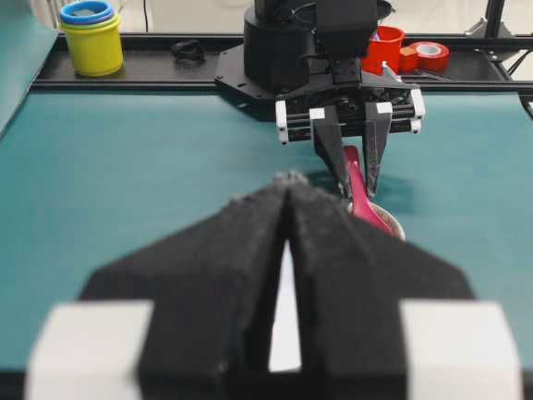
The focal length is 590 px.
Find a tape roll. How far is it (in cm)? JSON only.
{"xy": [430, 52], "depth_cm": 87.2}
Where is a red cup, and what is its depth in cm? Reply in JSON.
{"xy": [386, 46], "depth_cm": 81.0}
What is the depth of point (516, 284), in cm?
51.4
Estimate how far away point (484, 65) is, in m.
0.89
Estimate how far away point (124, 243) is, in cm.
55.5
